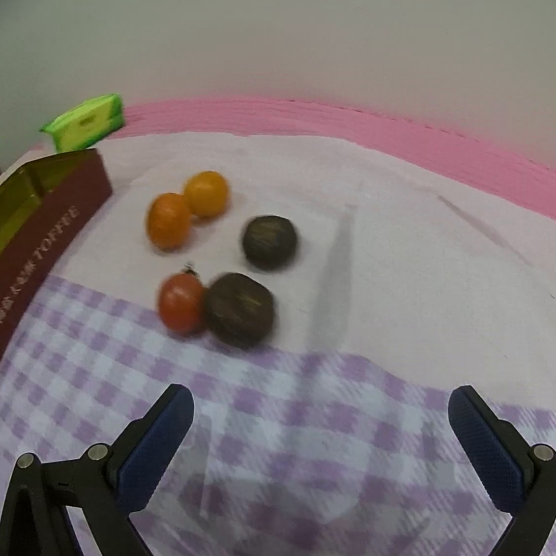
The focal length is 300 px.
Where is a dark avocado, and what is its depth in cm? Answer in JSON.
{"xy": [238, 306], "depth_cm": 14.1}
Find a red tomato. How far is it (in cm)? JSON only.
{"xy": [181, 292], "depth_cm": 14.1}
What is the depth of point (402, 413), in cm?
13.7
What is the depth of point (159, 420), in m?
0.079
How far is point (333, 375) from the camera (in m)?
0.136
